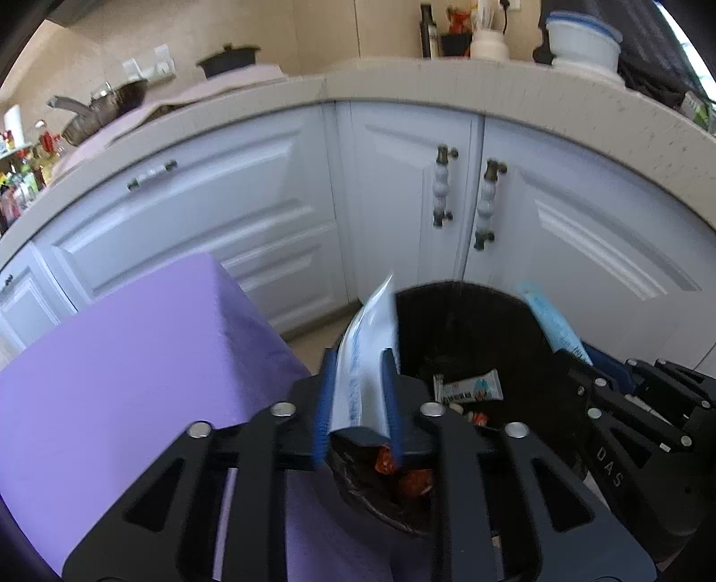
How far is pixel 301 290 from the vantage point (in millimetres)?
787

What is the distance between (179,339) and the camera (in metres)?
0.185

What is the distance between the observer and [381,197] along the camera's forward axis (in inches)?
20.61

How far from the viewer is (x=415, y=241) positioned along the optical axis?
0.477 metres

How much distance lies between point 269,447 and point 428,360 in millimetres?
331

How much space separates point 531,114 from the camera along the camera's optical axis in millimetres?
170

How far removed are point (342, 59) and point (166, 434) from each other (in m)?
0.860

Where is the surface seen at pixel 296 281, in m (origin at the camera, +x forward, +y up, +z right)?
(0.758, 0.023, -0.177)

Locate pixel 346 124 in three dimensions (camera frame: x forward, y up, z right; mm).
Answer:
(521, 356, -29)

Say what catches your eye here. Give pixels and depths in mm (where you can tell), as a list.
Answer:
- blue sachet (548, 320): 144 mm
- white foil wrapper (367, 340)
- black trash bin (470, 323): 326 mm
- purple-covered table (112, 358)
- beige counter (582, 103)
- snack bar wrapper (468, 387): 352 mm

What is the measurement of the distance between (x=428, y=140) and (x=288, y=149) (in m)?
0.331

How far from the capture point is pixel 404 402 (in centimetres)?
8.4

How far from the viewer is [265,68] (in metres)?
0.501

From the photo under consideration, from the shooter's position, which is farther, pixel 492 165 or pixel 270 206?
pixel 270 206

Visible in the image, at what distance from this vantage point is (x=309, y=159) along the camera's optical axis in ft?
1.878

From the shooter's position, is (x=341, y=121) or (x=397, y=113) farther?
(x=341, y=121)

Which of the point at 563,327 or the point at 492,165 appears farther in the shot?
the point at 492,165

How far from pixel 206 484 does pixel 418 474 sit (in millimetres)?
313
